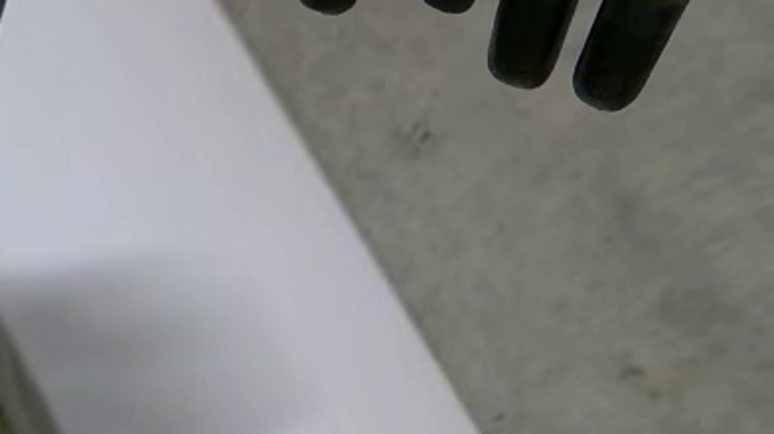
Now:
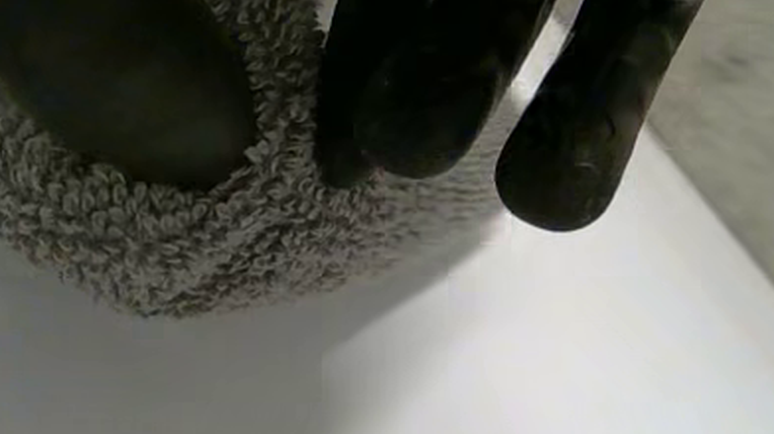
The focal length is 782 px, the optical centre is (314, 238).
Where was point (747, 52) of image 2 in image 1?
[437, 128]
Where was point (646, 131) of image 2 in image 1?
[335, 200]
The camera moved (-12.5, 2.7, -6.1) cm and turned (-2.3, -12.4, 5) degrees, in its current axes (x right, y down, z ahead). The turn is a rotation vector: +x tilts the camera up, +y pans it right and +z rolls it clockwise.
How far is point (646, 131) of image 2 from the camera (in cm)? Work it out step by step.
In image 1: (335, 200)
Lens distortion: small
With the camera's turn undone = (335, 200) rotated by (2.3, 12.4, -5) degrees = (503, 157)
Shift in x = 503 - 646 = -143 px
Pixels from centre = 503 - 314 = 189 px
Depth = (focal length × move right - pixels from centre × move ahead) / shift = (782 × (-12.5) - 189 × (-6.1)) / (-143) = (-9775 - (-1152.9)) / (-143) = -8622.1 / (-143) = 60.3 cm
